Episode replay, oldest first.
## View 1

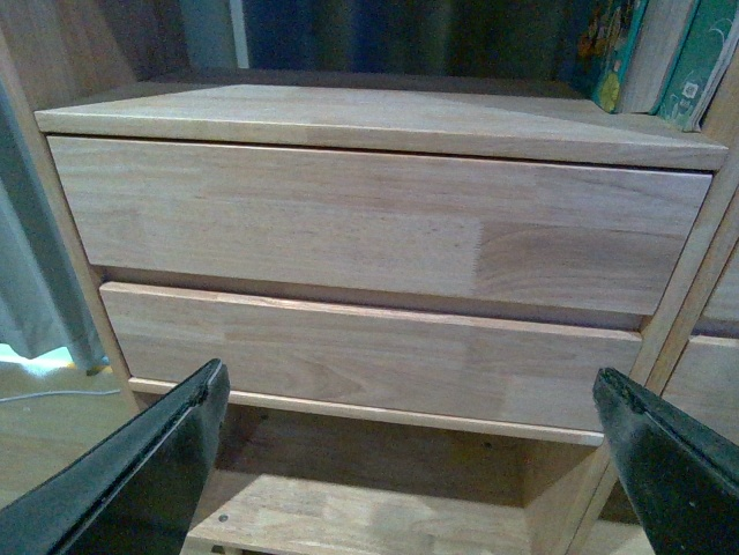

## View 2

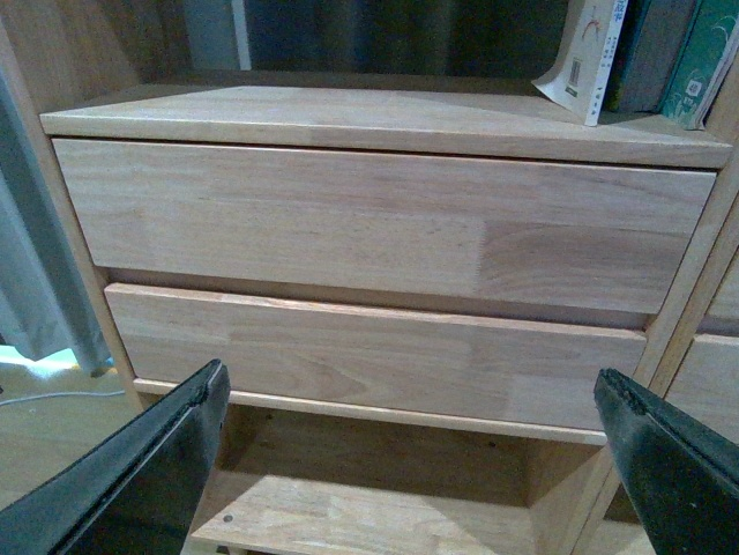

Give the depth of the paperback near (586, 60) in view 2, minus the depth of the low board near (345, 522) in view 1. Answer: -13.7 inches
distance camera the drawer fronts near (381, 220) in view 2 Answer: 15.7 inches
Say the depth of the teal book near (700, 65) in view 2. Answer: 14.3 inches
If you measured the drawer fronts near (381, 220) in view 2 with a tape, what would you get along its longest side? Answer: 21.6 inches
